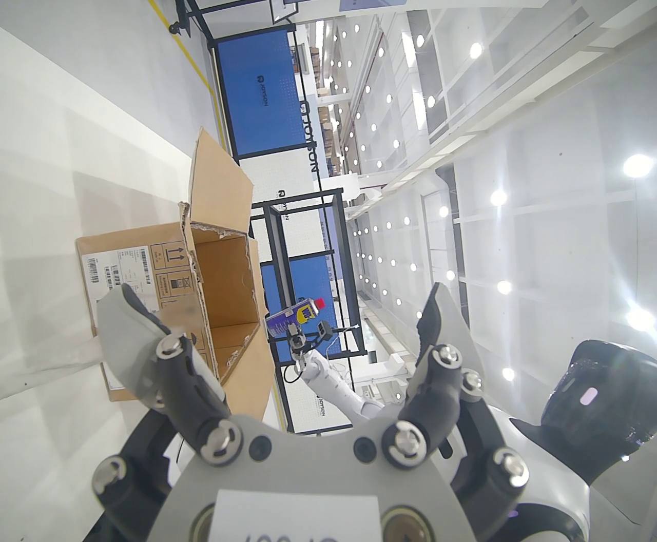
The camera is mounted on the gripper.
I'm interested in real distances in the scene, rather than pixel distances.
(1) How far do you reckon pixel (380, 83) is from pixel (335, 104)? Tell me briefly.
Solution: My estimate is 1.04 m.
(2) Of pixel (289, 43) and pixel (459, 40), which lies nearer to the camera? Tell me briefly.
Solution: It's pixel (289, 43).
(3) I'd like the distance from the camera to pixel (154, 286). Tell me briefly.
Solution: Roughly 0.32 m.
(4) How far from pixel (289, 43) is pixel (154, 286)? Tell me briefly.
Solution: Close to 3.99 m.
